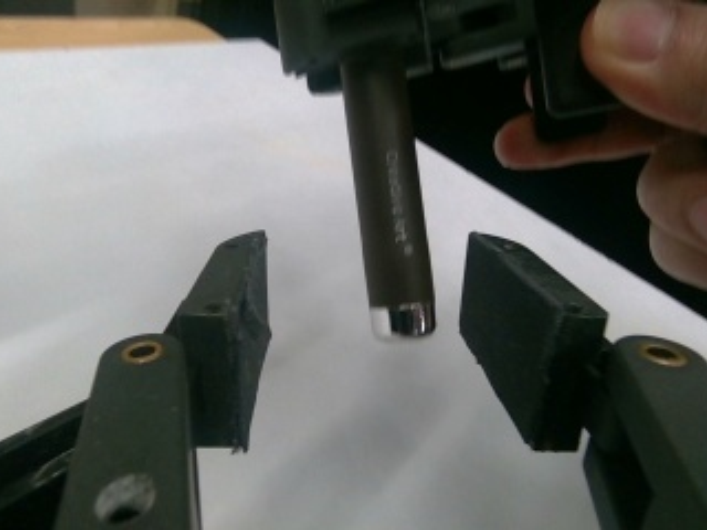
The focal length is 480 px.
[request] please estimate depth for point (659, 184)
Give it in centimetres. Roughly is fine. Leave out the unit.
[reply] 12
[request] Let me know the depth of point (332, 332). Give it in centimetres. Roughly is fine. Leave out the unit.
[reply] 22
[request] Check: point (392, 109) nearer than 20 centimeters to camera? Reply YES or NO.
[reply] YES
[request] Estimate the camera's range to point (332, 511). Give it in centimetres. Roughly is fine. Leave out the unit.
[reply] 16
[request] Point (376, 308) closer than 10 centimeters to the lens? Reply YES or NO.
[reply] NO
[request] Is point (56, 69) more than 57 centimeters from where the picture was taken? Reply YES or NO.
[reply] NO
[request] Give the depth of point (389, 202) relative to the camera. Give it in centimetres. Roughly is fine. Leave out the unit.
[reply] 13
